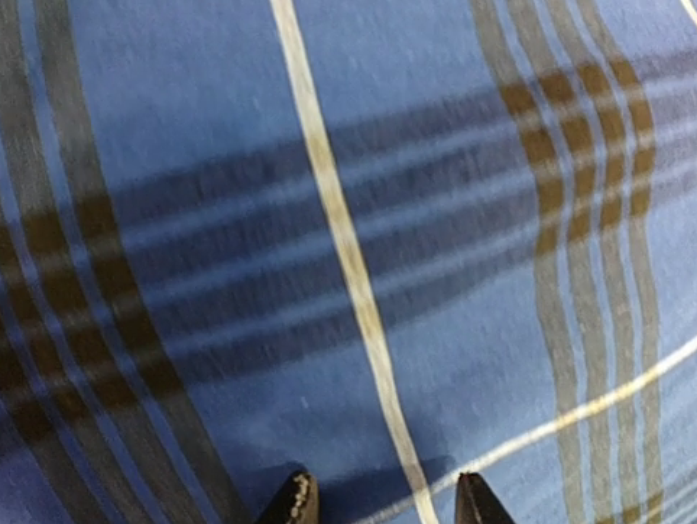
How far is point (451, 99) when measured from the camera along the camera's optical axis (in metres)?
0.08

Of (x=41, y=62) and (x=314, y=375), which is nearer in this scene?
(x=41, y=62)

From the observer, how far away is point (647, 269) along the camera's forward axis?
3.95 inches

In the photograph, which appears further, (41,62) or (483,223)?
(483,223)

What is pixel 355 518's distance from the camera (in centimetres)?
9.4

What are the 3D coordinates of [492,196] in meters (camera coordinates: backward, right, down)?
(-0.088, 0.027, -0.012)

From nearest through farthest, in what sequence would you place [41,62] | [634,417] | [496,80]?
[41,62] < [496,80] < [634,417]

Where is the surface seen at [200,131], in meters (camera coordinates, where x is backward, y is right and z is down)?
(-0.075, -0.024, -0.021)

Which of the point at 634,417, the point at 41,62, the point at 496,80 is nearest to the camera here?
the point at 41,62

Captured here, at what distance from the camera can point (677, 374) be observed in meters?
0.11

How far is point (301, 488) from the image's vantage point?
0.283ft

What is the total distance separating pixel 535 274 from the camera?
0.307ft

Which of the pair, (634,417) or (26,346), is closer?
(26,346)

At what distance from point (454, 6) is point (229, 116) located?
4.7 cm

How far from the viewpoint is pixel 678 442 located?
4.47 inches

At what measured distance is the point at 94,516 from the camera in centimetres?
7.8

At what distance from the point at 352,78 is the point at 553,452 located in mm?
95

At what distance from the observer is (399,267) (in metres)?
0.09

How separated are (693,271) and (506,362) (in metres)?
0.06

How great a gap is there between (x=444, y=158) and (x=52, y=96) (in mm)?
69

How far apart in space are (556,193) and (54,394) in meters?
0.10

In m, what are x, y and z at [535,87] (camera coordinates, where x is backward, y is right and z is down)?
(-0.087, 0.037, -0.035)

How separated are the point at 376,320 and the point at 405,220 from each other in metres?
0.02
